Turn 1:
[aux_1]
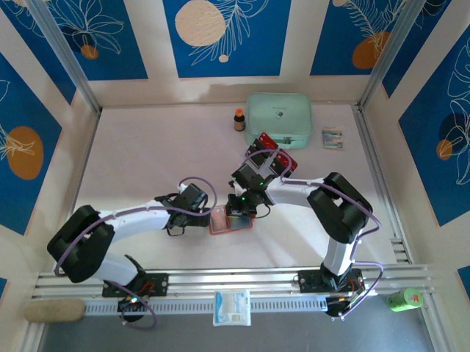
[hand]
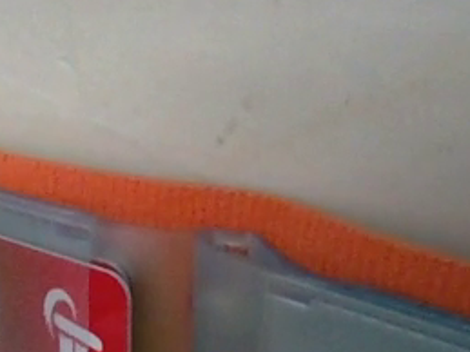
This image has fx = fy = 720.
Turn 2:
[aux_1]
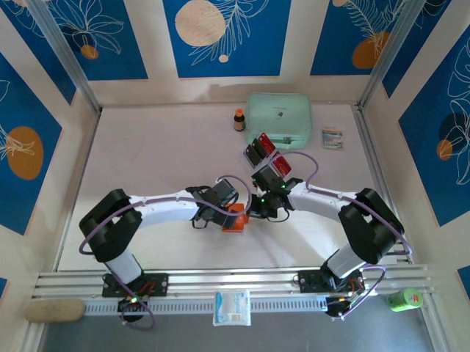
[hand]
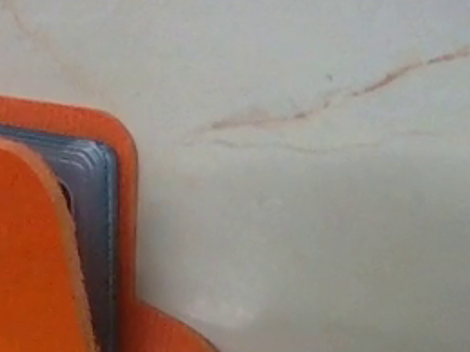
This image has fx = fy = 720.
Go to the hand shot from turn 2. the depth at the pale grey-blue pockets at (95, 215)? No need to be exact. 10 centimetres.
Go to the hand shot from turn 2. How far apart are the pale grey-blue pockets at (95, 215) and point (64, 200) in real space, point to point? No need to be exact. 1 centimetre.
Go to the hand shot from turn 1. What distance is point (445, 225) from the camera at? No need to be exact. 7 centimetres.
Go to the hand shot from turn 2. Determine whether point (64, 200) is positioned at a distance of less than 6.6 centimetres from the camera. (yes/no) No.
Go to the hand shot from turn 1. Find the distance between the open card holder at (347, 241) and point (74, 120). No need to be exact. 4 centimetres.
